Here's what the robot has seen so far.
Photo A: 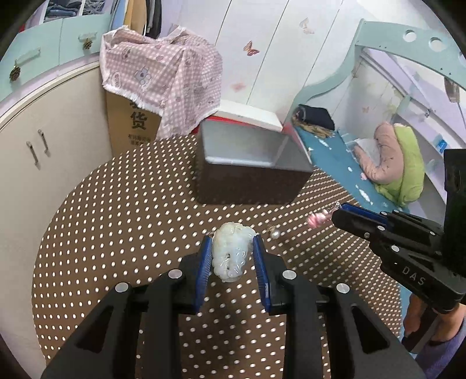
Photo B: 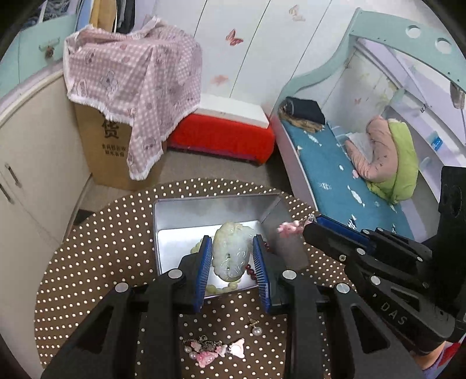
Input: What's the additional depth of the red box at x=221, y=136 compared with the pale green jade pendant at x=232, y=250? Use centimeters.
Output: 108.7 cm.
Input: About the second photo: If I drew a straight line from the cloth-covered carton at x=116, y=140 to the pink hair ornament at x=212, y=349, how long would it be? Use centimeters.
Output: 90.9 cm.
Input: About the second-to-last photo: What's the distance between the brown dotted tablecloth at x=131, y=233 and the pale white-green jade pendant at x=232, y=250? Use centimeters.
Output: 12.2 cm.
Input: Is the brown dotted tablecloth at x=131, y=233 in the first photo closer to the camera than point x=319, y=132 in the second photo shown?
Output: Yes.
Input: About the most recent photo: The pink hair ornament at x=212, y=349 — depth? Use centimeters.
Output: 13.8 cm.
